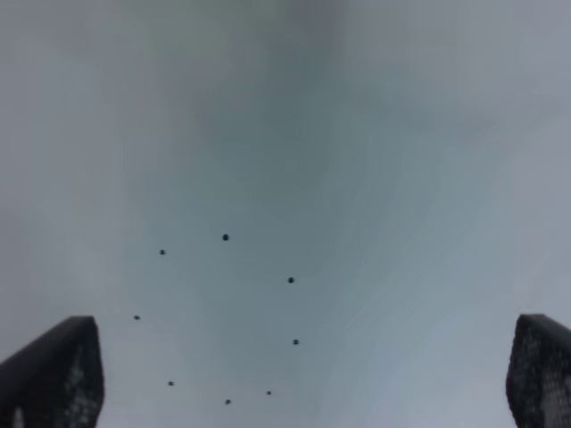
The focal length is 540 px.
Pixel column 431, row 358 is how far from the camera?
about 270 mm
Camera-to-pixel column 447, row 334 range?
about 267 mm
Depth to pixel column 172, row 295, please.
about 268 mm
Pixel column 54, row 235: more than 100 mm from the lens or not?
yep
